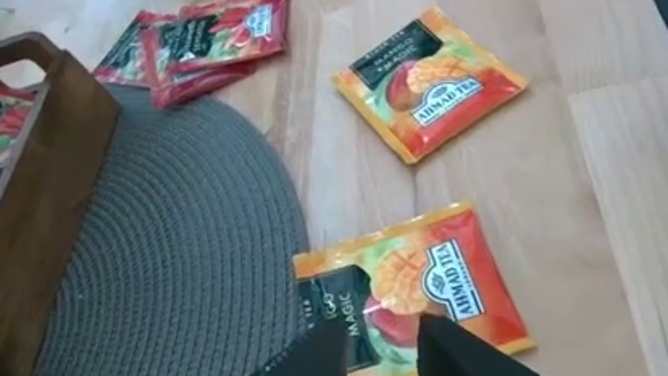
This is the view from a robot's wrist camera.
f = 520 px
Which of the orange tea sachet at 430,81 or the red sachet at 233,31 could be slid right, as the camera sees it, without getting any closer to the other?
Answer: the orange tea sachet
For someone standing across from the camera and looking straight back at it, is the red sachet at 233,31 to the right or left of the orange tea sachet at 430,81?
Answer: right
